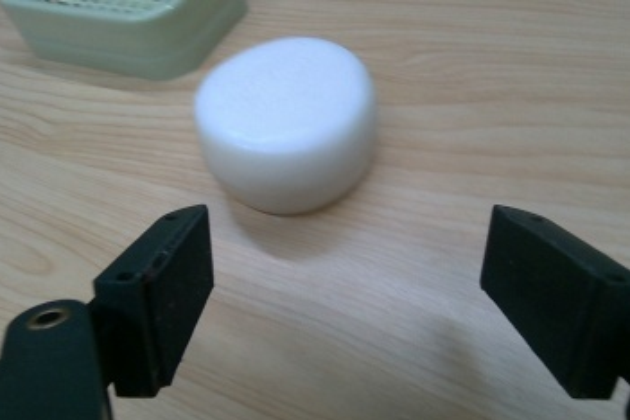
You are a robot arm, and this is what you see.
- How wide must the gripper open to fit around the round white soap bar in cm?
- 5.9cm.
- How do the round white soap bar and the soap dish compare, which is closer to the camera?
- The round white soap bar.
